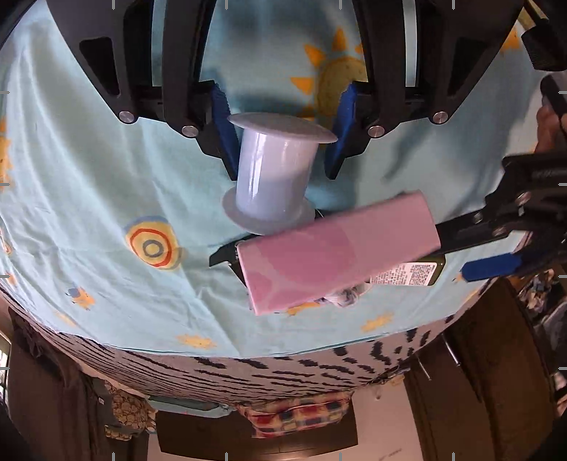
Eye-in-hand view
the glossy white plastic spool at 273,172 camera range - 0.089 m
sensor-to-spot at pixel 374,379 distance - 1.229 m
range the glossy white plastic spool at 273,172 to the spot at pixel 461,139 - 0.152 m
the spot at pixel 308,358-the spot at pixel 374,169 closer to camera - the spot at pixel 374,169
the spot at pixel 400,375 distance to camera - 1.372 m
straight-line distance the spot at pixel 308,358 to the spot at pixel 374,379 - 1.287 m
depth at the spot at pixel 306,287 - 0.066 m
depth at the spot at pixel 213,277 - 0.180 m
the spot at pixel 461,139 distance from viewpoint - 0.121 m
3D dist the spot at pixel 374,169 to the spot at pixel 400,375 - 1.975 m
